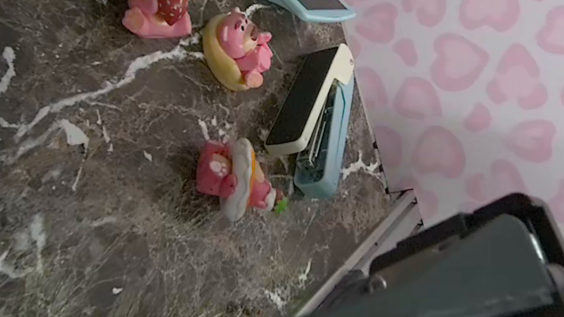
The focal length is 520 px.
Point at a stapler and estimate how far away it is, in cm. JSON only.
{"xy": [309, 132], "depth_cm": 45.6}
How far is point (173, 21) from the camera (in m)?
0.34
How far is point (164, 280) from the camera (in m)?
0.34
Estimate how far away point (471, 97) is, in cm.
69.0
